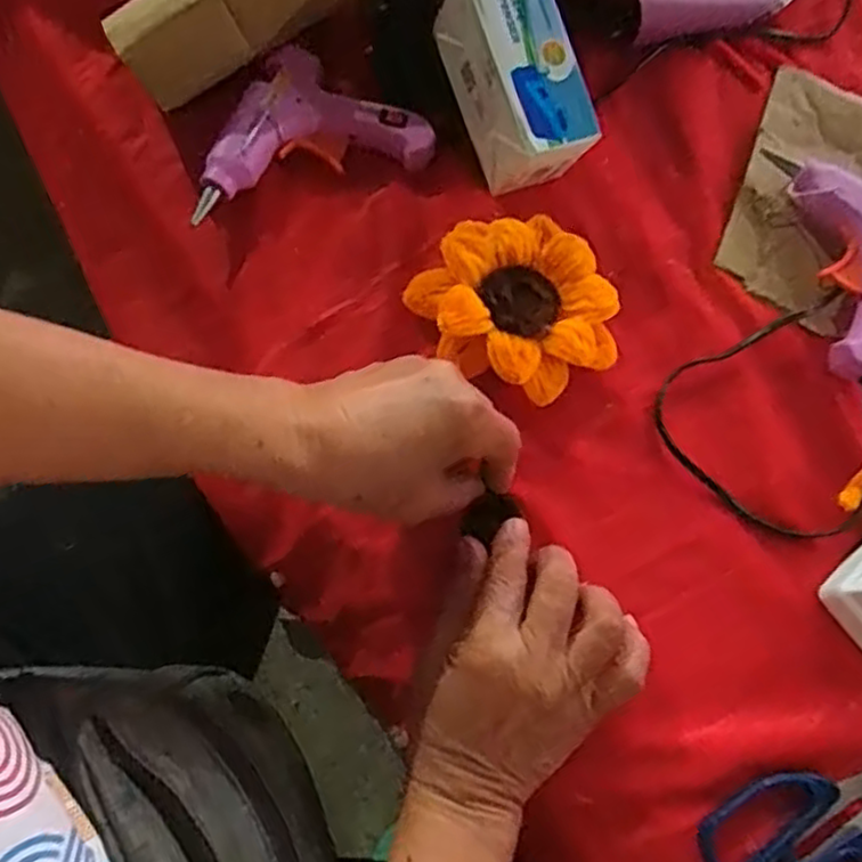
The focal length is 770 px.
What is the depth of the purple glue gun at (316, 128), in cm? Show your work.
Edges: (195, 205), (435, 144)
Actual span: about 14.1 cm
Span in the image = sqrt((435 - 195)^2 + (205 - 144)^2) = 248 px
Distance from the camera = focal length * actual span / span in the image = 770 * 14.1 / 248 = 43.8 cm
